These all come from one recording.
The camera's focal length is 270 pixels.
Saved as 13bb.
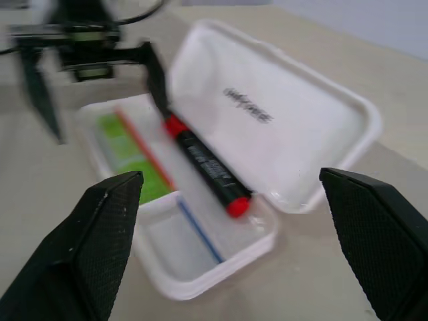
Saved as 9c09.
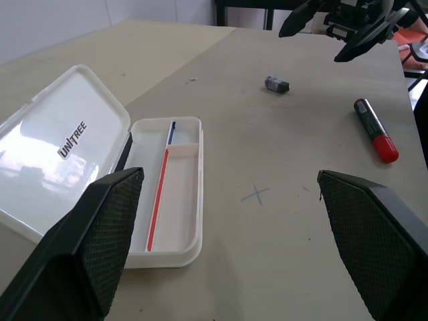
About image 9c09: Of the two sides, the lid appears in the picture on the left.
